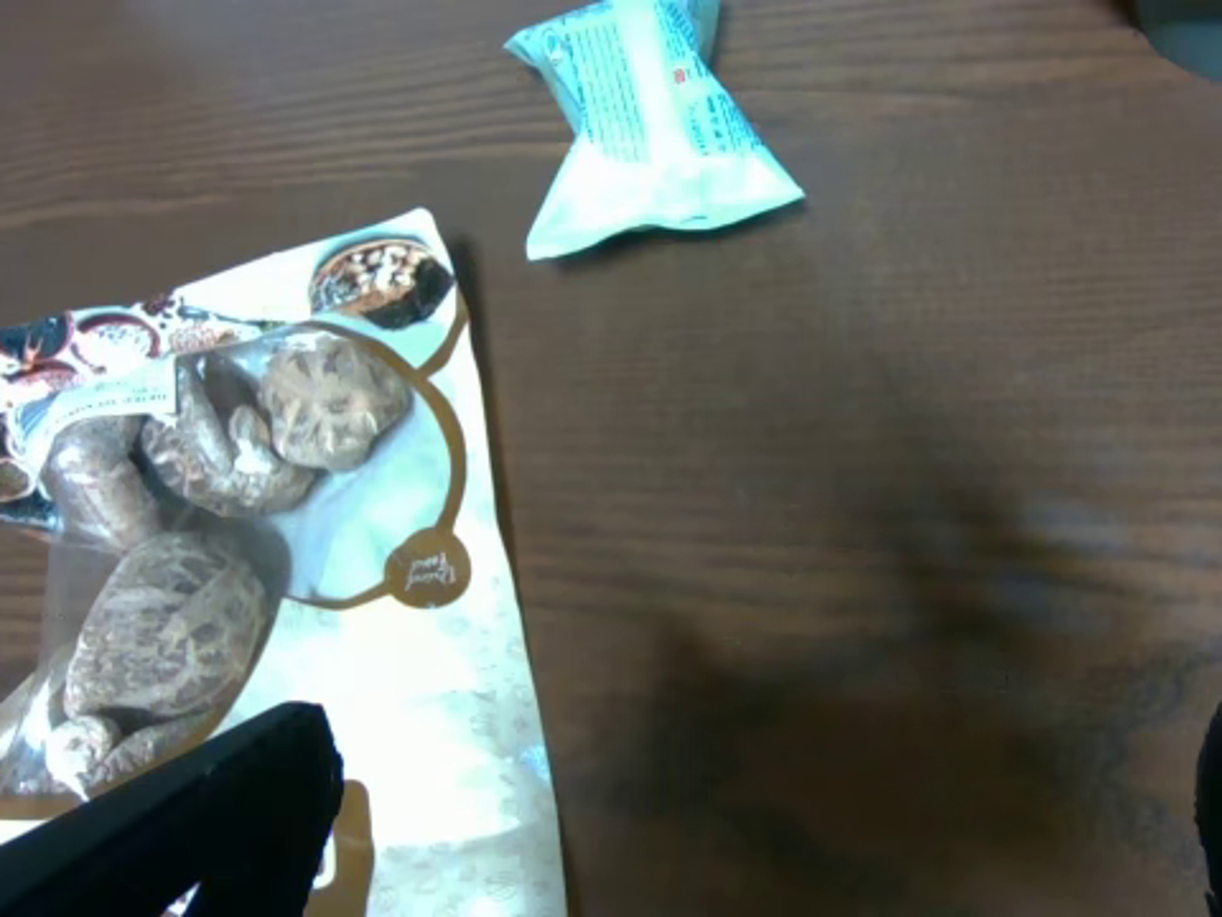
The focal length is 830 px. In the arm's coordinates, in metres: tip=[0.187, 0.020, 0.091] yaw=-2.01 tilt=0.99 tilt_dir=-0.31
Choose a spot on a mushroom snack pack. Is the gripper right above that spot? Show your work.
Mushroom snack pack: at (220, 431)
Going straight down, the gripper lands at: (808, 841)
Gap right in the image ≈ -0.153 m
Gap up in the image ≈ 0.098 m
Image right, in the arm's axes = (cos(yaw), sin(yaw)) = (cos(-2.01), sin(-2.01)) = (-0.425, -0.905)
Image up, in the arm's axes = (-sin(yaw), cos(yaw)) = (0.905, -0.425)
Move = gap right × image right + gap up × image up = -0.153 × (-0.425, -0.905) + 0.098 × (0.905, -0.425) = (0.154, 0.097) m
New position = tip + move = (0.187, 0.020) + (0.154, 0.097) = (0.341, 0.117) m
Length of the move = √(0.154² + 0.097²) = 0.182 m
Lined up (within 0.02 m)? 0.182 ≥ 0.02, so no
